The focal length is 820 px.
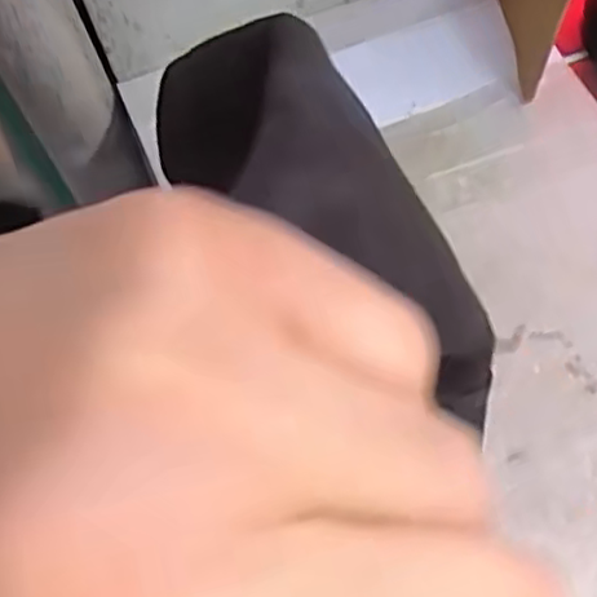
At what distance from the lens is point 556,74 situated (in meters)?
0.450

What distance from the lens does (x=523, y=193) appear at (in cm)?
42.3

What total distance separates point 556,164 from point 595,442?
0.154 metres

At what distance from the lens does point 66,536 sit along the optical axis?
7.4cm

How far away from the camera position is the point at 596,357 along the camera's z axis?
377 mm

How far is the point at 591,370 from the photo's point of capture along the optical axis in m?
0.374

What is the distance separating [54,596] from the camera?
0.233 feet

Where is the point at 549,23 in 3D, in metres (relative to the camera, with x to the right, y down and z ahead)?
(0.130, -0.142, 0.402)

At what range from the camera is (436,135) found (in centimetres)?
44.4

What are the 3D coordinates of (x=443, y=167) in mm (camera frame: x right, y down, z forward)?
(79, -72, 435)

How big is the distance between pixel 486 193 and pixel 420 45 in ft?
0.362

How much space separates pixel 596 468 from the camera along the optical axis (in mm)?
355

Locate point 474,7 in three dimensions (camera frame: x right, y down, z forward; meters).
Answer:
(0.108, -0.179, 0.483)

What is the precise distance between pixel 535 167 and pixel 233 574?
390 millimetres

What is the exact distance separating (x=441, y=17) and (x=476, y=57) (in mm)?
40

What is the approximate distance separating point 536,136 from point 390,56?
9.8cm

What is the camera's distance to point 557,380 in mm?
375
